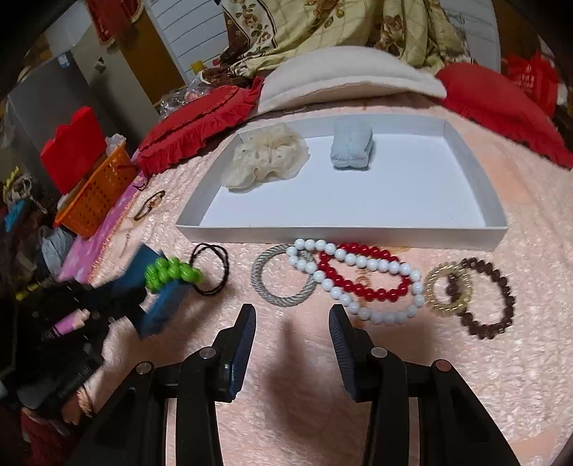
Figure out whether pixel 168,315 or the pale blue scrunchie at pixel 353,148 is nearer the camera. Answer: Pixel 168,315
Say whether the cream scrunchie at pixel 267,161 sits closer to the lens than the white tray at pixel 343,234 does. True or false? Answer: False
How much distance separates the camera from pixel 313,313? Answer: About 16.5 cm
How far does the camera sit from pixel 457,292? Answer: About 13.1 cm
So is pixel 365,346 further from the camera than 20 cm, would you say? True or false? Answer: False
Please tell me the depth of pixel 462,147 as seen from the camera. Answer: About 18.5 cm
